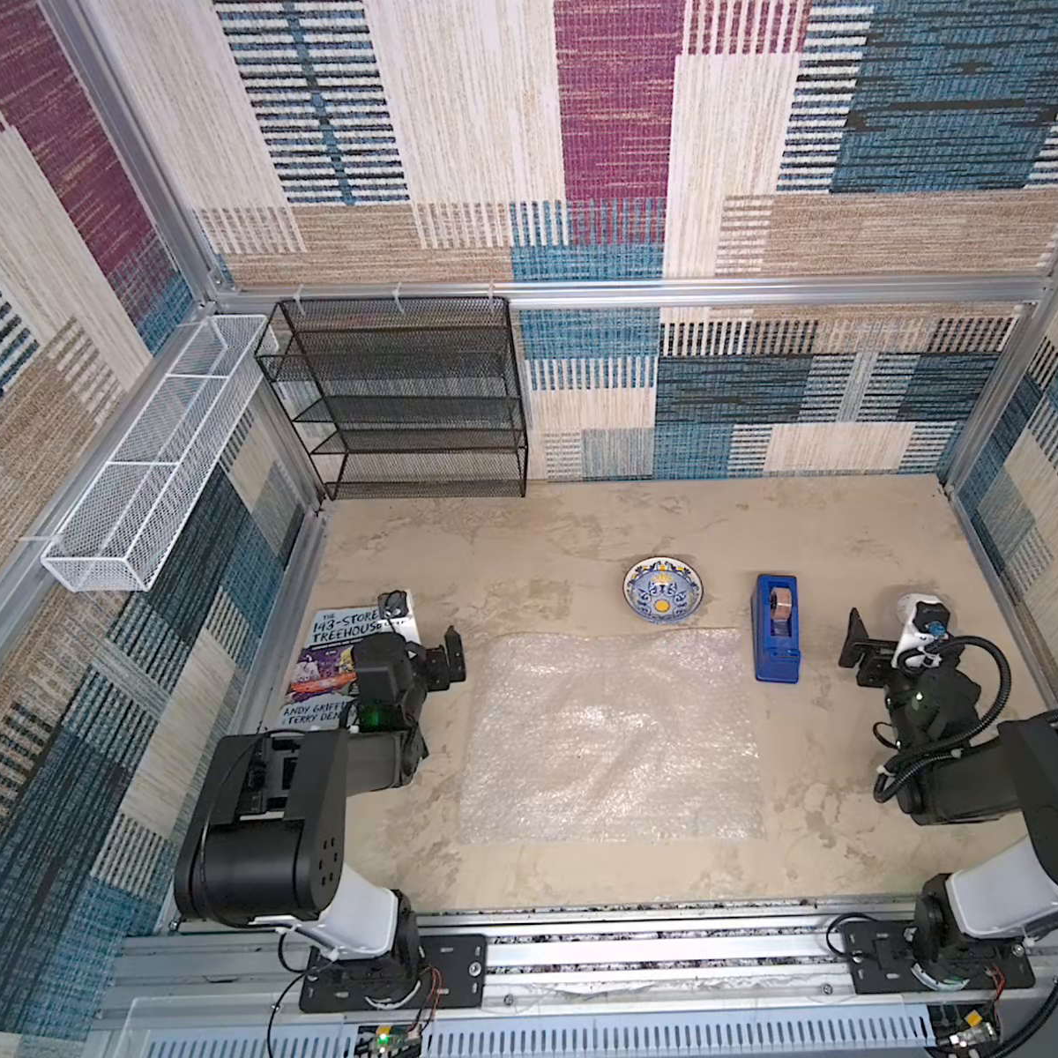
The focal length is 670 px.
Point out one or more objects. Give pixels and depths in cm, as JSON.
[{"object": "blue tape dispenser", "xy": [775, 608], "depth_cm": 97.7}, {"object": "black mesh shelf rack", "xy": [416, 398], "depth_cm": 112.8}]
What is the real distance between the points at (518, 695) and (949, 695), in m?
0.552
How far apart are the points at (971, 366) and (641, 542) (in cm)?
61.0
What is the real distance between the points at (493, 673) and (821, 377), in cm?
71.5
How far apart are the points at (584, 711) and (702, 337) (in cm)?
60.0
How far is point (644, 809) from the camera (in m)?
0.859
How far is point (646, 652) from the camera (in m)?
1.002
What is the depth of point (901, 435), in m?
1.204
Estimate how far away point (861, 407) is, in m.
1.157
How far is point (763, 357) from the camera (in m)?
1.082
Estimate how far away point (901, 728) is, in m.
0.769
